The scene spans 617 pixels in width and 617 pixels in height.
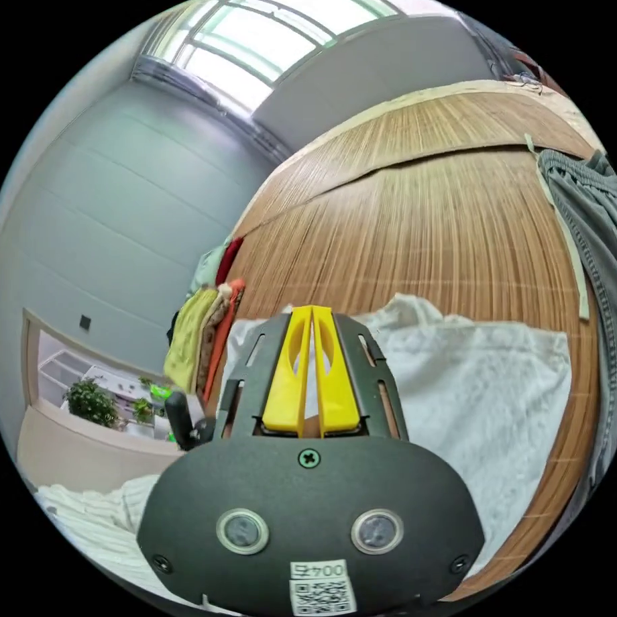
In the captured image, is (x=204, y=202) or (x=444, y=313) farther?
(x=204, y=202)

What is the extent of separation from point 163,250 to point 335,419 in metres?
1.844

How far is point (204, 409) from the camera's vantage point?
479 mm

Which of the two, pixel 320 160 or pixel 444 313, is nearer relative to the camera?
pixel 444 313

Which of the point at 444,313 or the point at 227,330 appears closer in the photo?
the point at 444,313

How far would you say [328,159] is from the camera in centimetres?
63.1

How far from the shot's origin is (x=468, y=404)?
0.115 metres

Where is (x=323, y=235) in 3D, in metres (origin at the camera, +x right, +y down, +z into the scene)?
(0.033, -0.167, 0.408)

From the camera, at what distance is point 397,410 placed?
59 millimetres

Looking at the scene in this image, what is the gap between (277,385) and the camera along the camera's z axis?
7.0 centimetres

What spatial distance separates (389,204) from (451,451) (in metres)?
0.384

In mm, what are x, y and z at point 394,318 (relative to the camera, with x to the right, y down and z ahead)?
(109, 12, 221)

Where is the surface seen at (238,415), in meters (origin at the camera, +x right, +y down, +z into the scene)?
(-0.026, 0.038, 0.059)

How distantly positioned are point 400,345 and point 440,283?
3.73 inches

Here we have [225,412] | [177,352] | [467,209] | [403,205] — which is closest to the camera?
[225,412]

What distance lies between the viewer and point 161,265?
1.296 meters

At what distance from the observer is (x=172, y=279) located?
4.495 feet

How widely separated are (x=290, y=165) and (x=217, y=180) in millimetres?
985

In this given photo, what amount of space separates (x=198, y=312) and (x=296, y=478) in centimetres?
57.6

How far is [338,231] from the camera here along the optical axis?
376mm

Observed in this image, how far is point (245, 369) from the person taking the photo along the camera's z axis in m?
0.076

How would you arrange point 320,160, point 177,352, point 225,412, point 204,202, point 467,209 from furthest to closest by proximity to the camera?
1. point 204,202
2. point 320,160
3. point 177,352
4. point 467,209
5. point 225,412

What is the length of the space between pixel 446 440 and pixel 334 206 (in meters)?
0.494
